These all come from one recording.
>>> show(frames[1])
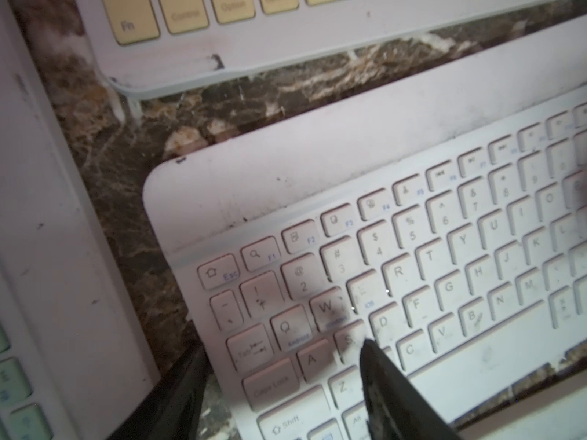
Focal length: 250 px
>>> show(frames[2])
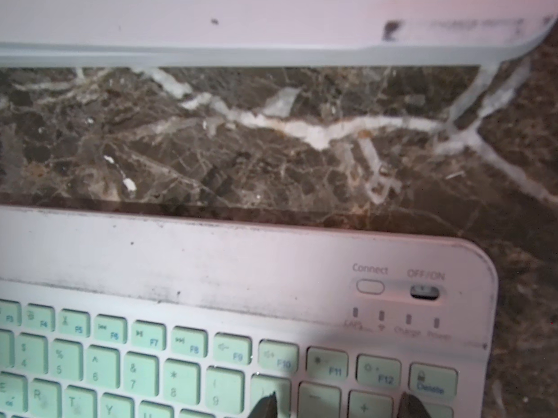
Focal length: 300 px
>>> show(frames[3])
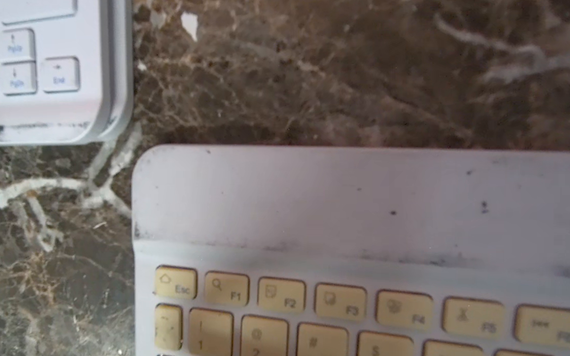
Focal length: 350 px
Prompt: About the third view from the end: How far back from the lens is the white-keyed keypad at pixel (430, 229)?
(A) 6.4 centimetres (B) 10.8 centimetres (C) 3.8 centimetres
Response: (B) 10.8 centimetres

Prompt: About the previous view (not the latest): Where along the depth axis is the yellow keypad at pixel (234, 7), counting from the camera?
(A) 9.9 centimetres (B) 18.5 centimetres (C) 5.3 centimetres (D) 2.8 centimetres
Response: (A) 9.9 centimetres

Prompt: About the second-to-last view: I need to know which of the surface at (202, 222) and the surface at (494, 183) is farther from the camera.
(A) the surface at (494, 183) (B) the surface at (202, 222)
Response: (B) the surface at (202, 222)

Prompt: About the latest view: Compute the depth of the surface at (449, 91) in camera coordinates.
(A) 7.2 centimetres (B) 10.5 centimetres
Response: (B) 10.5 centimetres

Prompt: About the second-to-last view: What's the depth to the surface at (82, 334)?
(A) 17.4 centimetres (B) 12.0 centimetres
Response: (B) 12.0 centimetres

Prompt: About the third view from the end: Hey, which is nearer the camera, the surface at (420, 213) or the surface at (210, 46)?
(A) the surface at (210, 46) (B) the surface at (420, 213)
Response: (A) the surface at (210, 46)

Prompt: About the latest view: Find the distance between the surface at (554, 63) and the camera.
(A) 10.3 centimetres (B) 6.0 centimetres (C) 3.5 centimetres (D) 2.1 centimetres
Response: (A) 10.3 centimetres

